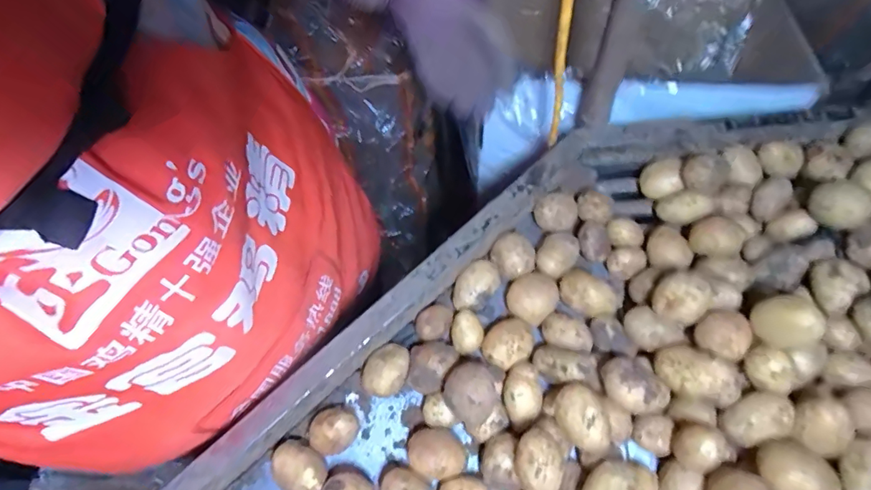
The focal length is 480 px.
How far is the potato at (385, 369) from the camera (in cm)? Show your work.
Endpoints: (387, 343), (387, 397)
Physical size ≈ 5.3 cm
Size in pixels = 397 - 343 = 54 px
Distance from the camera = focal length * physical size / size in pixels = 480 * 5.3 / 54 = 47.1 cm
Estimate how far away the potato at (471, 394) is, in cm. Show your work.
Endpoints: (453, 368), (489, 416)
Physical size ≈ 5.4 cm
Size in pixels = sqrt((489 - 453)^2 + (416 - 368)^2) = 60 px
Distance from the camera = focal length * physical size / size in pixels = 480 * 5.4 / 60 = 43.2 cm
